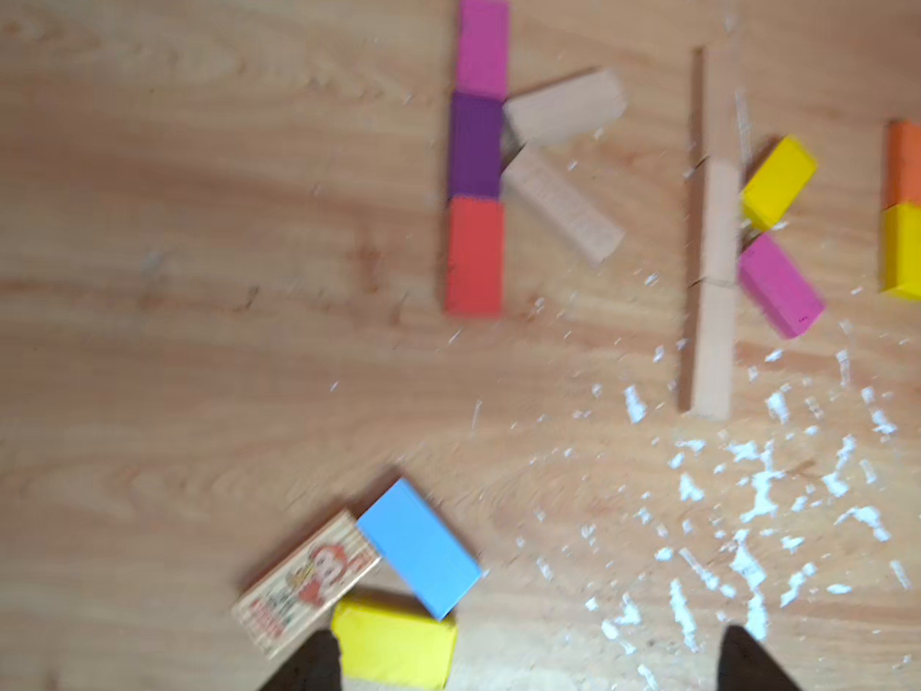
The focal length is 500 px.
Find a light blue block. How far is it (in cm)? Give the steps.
Location: (402, 527)
Endpoints: (378, 499), (462, 597)
Apparent size = sqrt((462 - 378)^2 + (597 - 499)^2) = 129 px
Physical size: about 5.9 cm
Depth = focal length * physical size / apparent size = 500 * 5.9 / 129 = 22.9 cm
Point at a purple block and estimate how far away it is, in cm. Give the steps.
Location: (772, 281)
Endpoints: (746, 248), (809, 327)
Apparent size = sqrt((809 - 746)^2 + (327 - 248)^2) = 101 px
Physical size: about 6.1 cm
Depth = focal length * physical size / apparent size = 500 * 6.1 / 101 = 30.2 cm
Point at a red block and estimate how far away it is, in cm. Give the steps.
Location: (476, 216)
Endpoints: (473, 316), (478, 199)
Apparent size = sqrt((478 - 473)^2 + (316 - 199)^2) = 117 px
Physical size: about 6.2 cm
Depth = focal length * physical size / apparent size = 500 * 6.2 / 117 = 26.5 cm
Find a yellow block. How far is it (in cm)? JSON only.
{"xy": [397, 647], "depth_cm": 23.1}
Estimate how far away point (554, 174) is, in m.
0.286
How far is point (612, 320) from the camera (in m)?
0.296
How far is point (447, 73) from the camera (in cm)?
29.5
